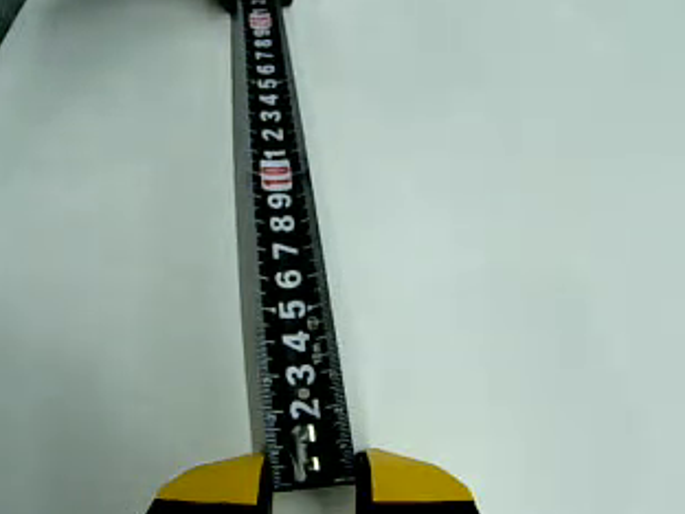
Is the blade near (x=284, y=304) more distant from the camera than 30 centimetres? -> No
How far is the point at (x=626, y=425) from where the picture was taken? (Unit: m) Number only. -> 0.134
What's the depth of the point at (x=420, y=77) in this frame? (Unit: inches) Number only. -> 7.7
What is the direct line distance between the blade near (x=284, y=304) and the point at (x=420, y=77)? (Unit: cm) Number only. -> 12.1
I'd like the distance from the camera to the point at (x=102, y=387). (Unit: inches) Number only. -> 5.3
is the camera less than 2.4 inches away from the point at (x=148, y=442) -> No
